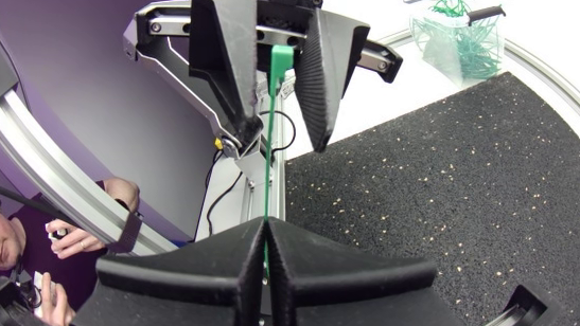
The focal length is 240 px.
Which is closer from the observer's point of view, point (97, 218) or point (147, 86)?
point (97, 218)

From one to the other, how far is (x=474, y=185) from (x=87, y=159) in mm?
1530

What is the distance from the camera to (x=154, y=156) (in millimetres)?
1495

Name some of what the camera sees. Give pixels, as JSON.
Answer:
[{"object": "transparent bin", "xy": [459, 43]}, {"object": "tie", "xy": [281, 59]}]

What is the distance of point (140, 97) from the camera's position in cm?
151.8

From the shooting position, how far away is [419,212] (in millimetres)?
302

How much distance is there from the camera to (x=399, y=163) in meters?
0.375

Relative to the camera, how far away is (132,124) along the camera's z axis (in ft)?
4.498

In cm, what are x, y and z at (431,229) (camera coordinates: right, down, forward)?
(19.2, 8.9, 27.7)

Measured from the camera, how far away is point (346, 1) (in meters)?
0.611

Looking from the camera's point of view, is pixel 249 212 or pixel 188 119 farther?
pixel 188 119

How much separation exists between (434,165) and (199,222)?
1.622 ft

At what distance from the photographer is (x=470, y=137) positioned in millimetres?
329

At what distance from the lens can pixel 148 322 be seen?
32mm

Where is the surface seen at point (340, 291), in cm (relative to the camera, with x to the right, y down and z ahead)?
(1.0, 2.4, 3.9)

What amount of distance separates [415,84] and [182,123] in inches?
74.95

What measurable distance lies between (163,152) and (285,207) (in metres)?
1.497
